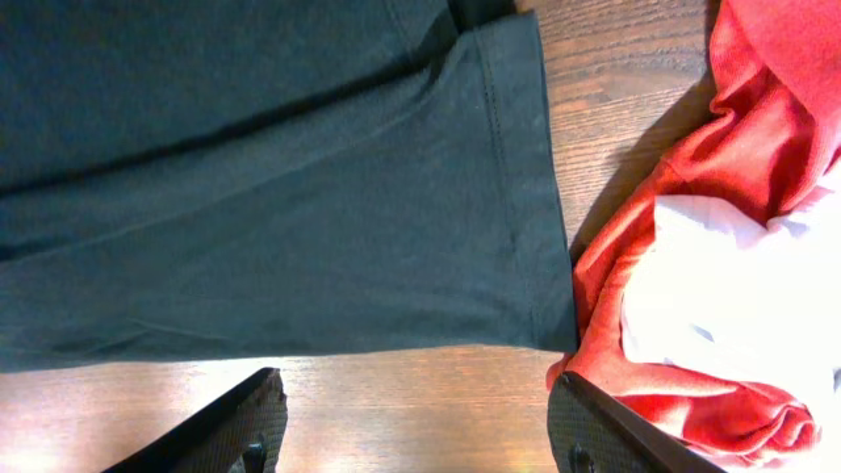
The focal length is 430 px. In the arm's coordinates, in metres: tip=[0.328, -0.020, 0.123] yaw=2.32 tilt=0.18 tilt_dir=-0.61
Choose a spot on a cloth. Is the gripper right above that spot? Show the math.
Cloth: pixel (752, 162)
Going straight down, the gripper lands at: (466, 186)
Offset right in the image ≈ 0.115 m
Offset up in the image ≈ 0.024 m
Image right, in the arm's axes = (cos(yaw), sin(yaw)) = (cos(2.32), sin(2.32)) = (-0.681, 0.732)
Image up, in the arm's axes = (-sin(yaw), cos(yaw)) = (-0.732, -0.681)
Move = offset right · image right + offset up · image up = 0.115 · (-0.681, 0.732) + 0.024 · (-0.732, -0.681) = (-0.096, 0.068) m
Target = tip + move = (0.328, -0.020) + (-0.096, 0.068) = (0.232, 0.048) m
Length of the move = √((-0.096)² + 0.068²) = 0.118 m
Lined up (within 0.02 m)? 0.118 ≥ 0.02, so no
